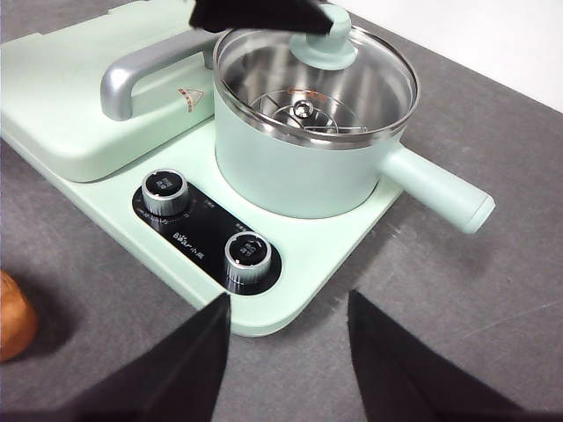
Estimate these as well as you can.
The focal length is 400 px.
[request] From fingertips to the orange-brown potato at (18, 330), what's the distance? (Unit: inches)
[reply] 9 inches.
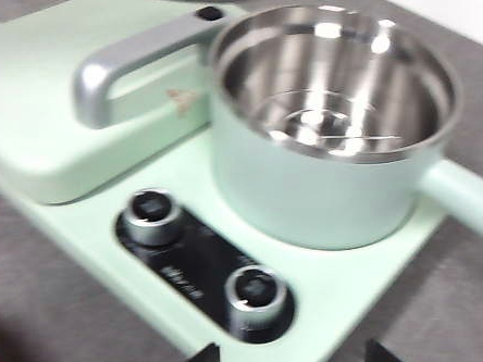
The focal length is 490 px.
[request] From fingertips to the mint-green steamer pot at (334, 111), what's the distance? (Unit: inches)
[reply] 11 inches.
